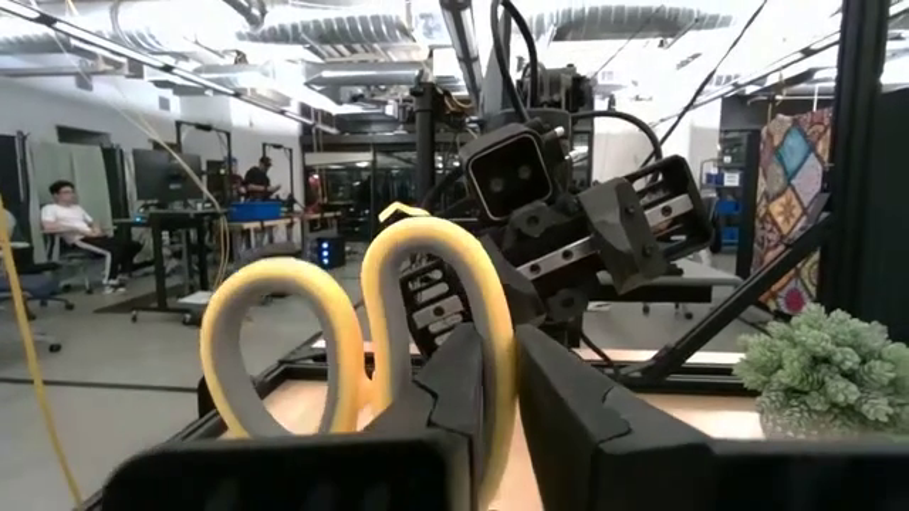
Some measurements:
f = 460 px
Operator: In a frame centered on the green spiky plant ball at 825,366 with image x pointing right, is the x coordinate of the scissors at 418,234 negative or positive?
Options: negative | positive
Robot: negative
Operator: Assuming x increases rightward, does the green spiky plant ball at 825,366 have a larger x-coordinate than the image's centre pixel?
Options: no | yes
Robot: yes
